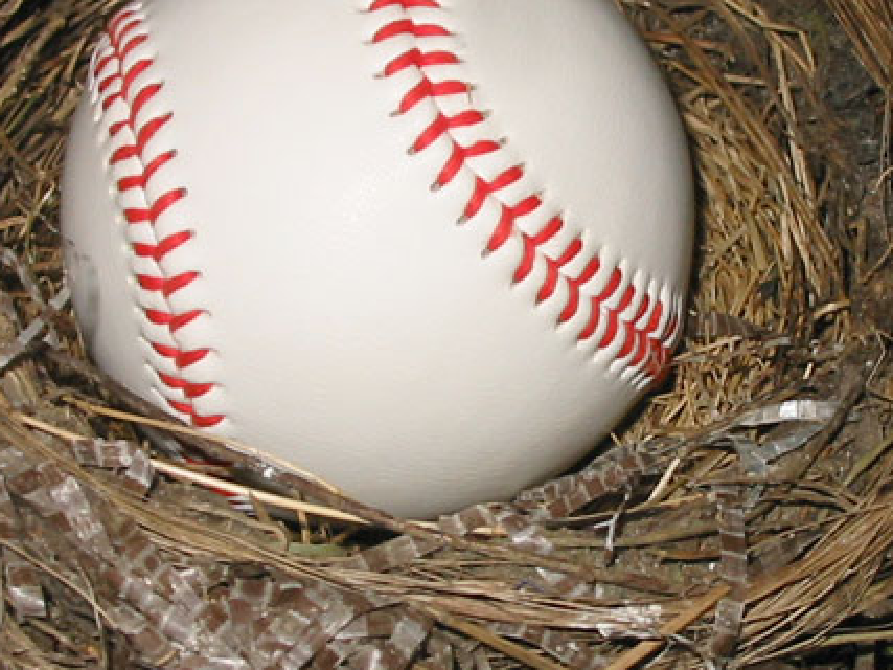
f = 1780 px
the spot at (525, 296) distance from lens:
21.0 cm
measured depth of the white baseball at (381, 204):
20.4 cm
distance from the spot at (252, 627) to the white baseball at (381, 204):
5.0 cm
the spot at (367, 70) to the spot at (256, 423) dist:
4.4 cm
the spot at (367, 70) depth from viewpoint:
20.7 cm
